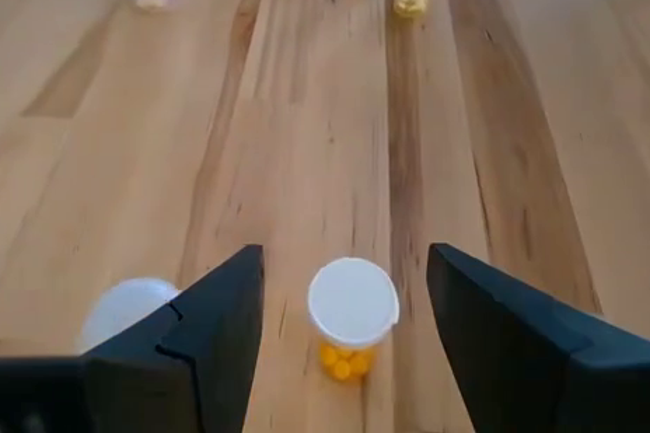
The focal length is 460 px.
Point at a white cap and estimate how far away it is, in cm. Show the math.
Position in the image: (352, 296)
Endpoints: (308, 303), (398, 303)
Apparent size = 398 − 308 = 90 px
Real size ≈ 2.6 cm
Depth = focal length × real size ÷ apparent size = 460 × 2.6 ÷ 90 = 13.3 cm
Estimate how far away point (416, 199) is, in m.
0.222
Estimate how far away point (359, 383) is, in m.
0.175
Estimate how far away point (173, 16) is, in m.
0.315
